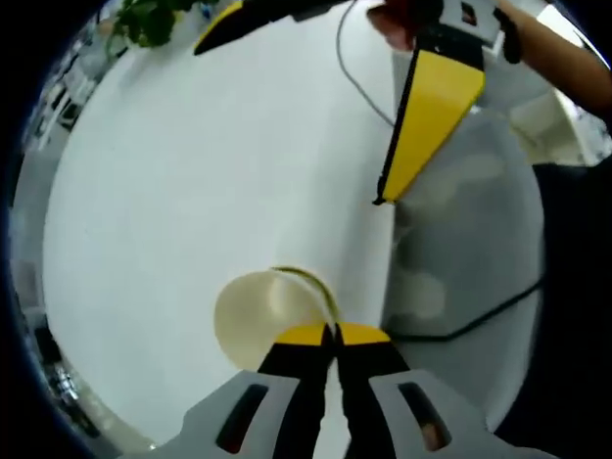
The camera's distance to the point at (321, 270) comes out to 9.2 in.
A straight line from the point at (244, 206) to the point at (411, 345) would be 10.7 in long.
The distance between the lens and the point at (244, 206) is 9.8 in.
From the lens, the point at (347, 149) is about 10.1 in away.
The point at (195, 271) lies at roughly 9.4 in from the camera.
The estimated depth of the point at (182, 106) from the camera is 11.1 in.
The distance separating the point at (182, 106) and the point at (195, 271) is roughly 11.5 in.
